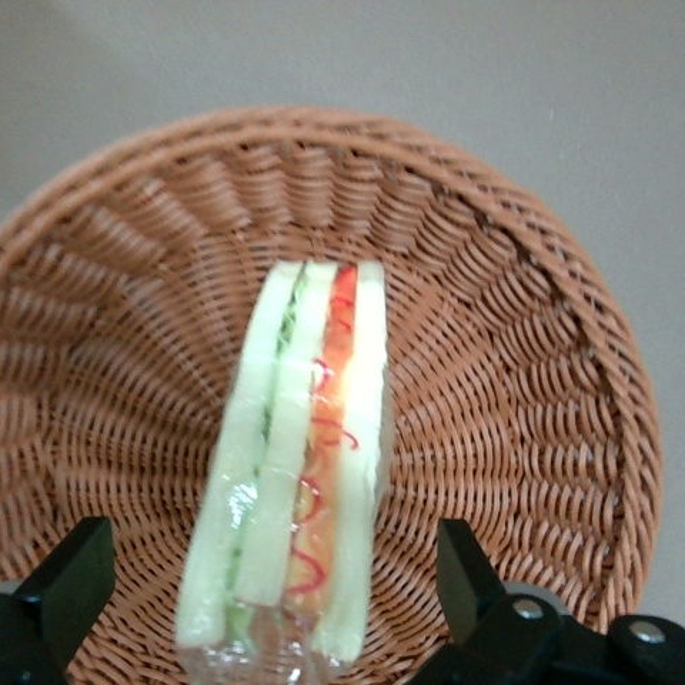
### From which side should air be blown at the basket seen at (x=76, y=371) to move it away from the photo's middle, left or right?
right

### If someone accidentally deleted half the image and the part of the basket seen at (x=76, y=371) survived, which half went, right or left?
right

